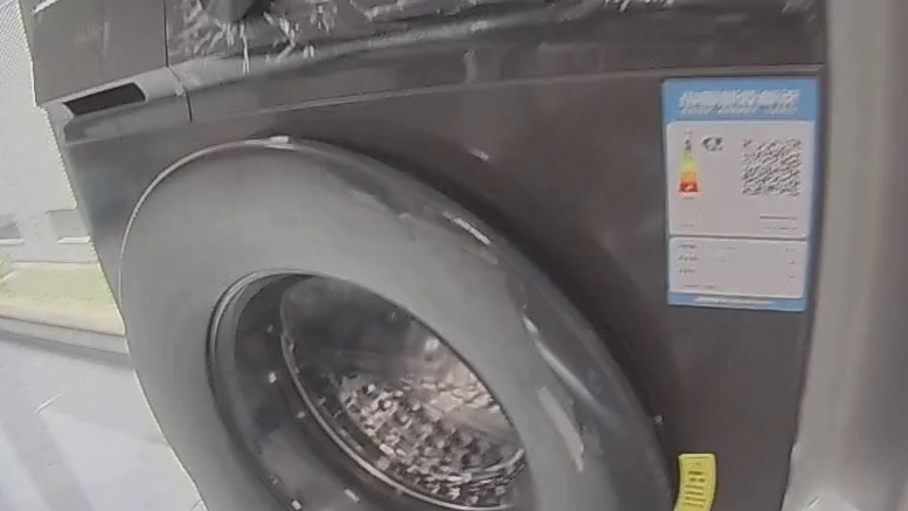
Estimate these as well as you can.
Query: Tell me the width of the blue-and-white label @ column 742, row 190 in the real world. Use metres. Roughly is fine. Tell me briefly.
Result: Looks like 0.07 meters.
